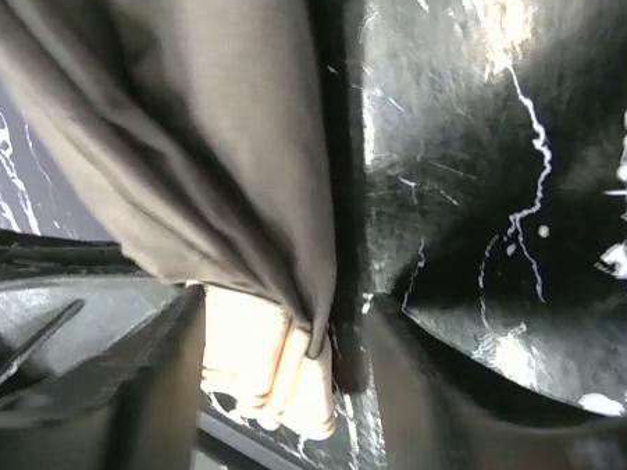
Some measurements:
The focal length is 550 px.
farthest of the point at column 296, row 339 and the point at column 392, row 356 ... the point at column 296, row 339
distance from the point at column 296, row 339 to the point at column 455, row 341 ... 1.8 inches
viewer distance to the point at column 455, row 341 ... 5.6 inches
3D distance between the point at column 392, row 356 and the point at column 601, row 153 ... 2.1 inches
